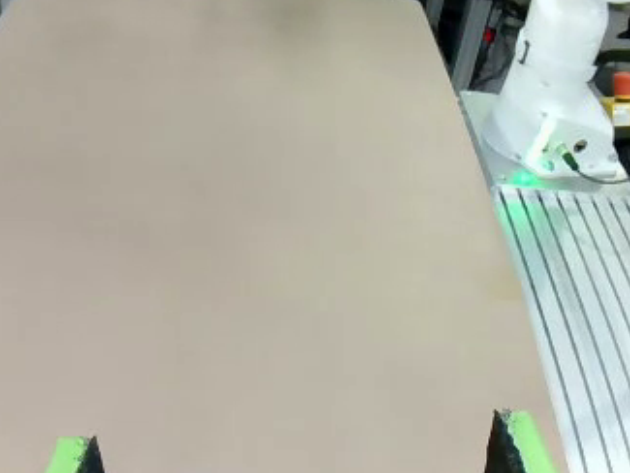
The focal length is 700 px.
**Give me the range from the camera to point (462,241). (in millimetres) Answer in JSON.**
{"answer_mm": 666}

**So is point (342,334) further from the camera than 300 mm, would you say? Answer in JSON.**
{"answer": true}

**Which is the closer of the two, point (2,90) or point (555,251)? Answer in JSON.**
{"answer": "point (2,90)"}

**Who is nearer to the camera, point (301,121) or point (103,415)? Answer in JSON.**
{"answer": "point (103,415)"}

